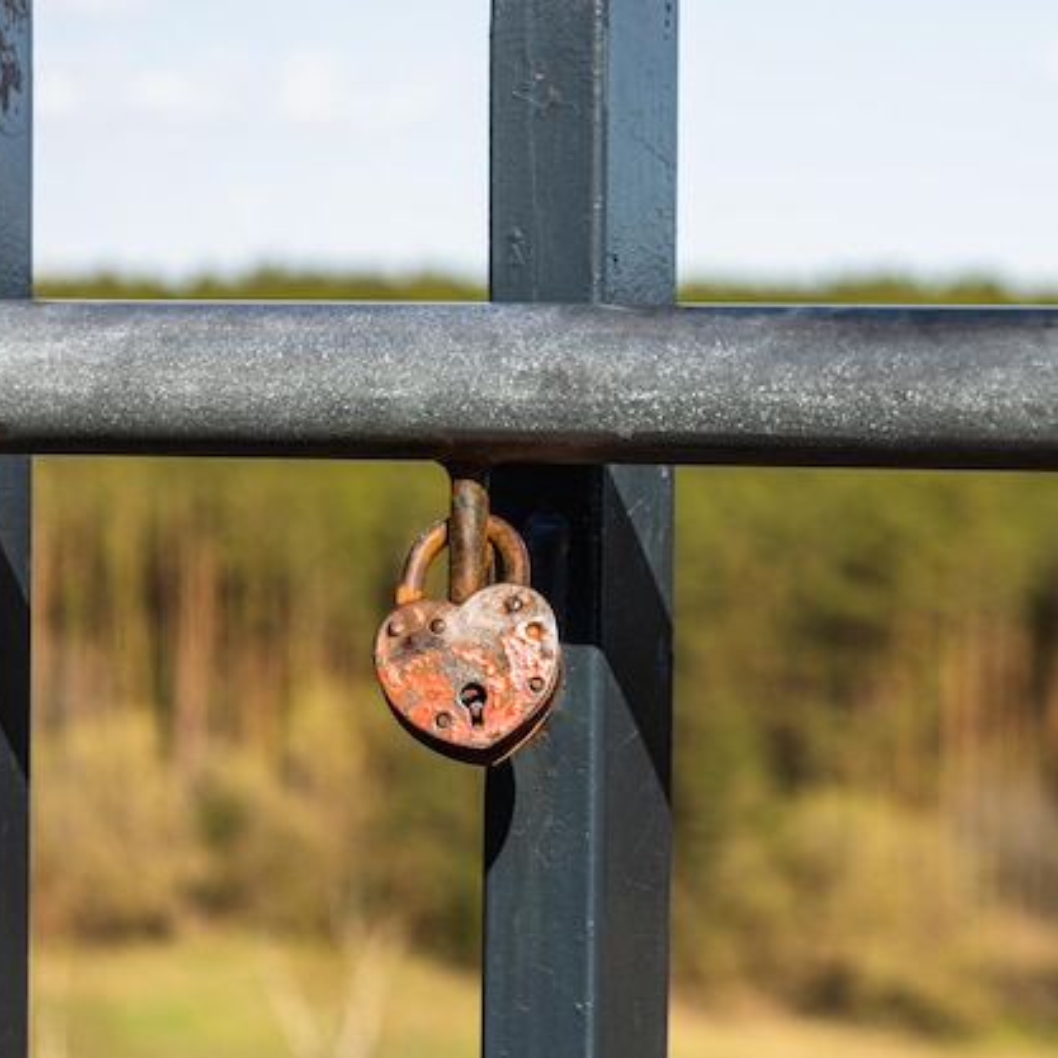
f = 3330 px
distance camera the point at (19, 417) ~0.791 m.
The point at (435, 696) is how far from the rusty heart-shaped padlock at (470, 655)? ~0.014 m.
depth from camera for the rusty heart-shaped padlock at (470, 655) ~0.806 m.
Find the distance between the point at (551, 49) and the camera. ~0.833 m.
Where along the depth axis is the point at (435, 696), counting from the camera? ~0.810 m.
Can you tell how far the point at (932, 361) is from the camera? ~0.748 m.
